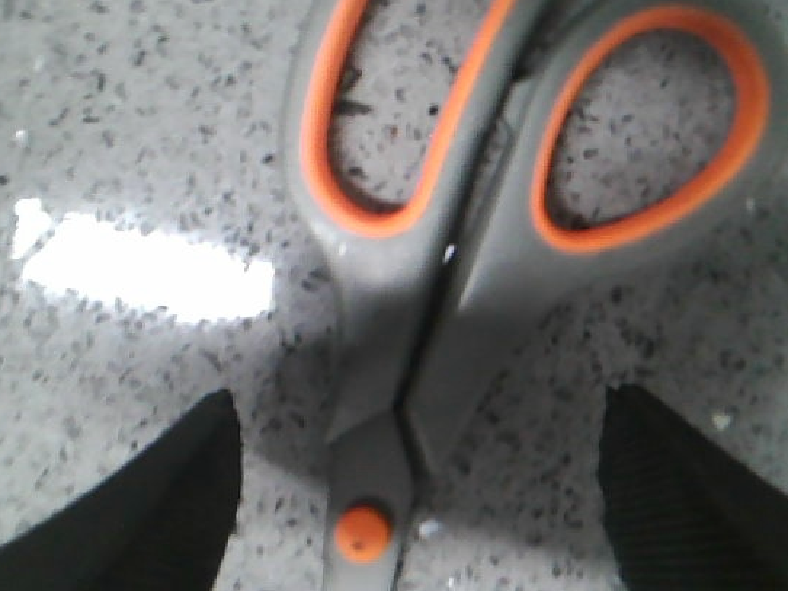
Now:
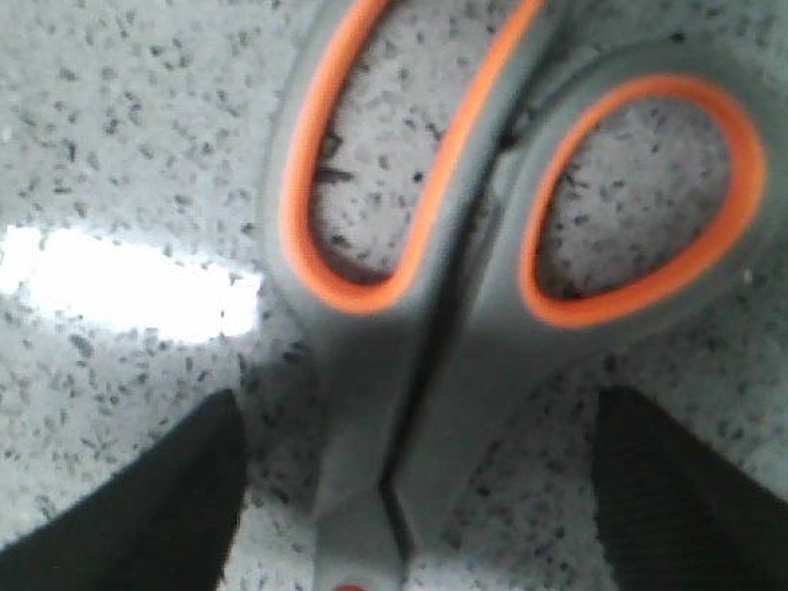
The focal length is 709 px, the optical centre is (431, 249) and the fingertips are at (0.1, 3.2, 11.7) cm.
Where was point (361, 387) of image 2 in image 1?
[377, 312]
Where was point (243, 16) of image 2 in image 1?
out of view
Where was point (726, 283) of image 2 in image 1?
[729, 210]
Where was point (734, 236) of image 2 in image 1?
[738, 166]
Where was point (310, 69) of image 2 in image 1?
[331, 0]
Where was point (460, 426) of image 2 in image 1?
[472, 350]
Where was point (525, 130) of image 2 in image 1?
[538, 61]
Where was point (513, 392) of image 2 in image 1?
[523, 318]
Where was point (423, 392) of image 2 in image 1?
[436, 318]
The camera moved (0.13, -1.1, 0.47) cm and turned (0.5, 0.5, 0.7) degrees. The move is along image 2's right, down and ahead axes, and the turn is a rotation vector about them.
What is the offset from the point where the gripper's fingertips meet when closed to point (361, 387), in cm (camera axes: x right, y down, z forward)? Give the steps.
Match in image 1: (377, 312)
Lens distortion: small
Corrected for the turn = (377, 312) rotated by (-0.5, -0.5, -0.7) degrees = (372, 319)
Parallax in y = 319 - 387 = -68 px
Pixels from centre = 319 - 249 = 70 px
Depth = (focal length * move down - pixels from centre * move ahead) / parallax = (709 * (-1.1) - 70 * 0.47) / (-68) = (-779.9 - 32.9) / (-68) = -812.8 / (-68) = 12.0 cm
Right of the camera = (x - centre x) * depth / focal length = (361 - 431) * 12.0 / 709 = -1.2 cm
Down from the camera = (y - centre y) * depth / focal length = (387 - 249) * 12.0 / 709 = 2.3 cm
Offset = (right, down, depth) - fingertips = (-1.2, 2.3, 12.0) - (0.1, 3.2, 11.7) = (-1.3, -0.9, 0.3) cm
Would closing now pinch that exact spot? maybe
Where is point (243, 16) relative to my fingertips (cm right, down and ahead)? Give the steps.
Match in image 1: out of view, so can't triangulate
Depth: about 11.9 cm
Right of the camera = (x - centre x) * depth / focal length = (243 - 431) * 11.9 / 709 = -3.2 cm
Down from the camera = (y - centre y) * depth / focal length = (16 - 249) * 11.9 / 709 = -3.9 cm
Offset = (right, down, depth) - fingertips = (-3.2, -3.9, 11.9) - (0.1, 3.2, 11.7) = (-3.3, -7.1, 0.2) cm
Would closing now pinch that exact spot? no
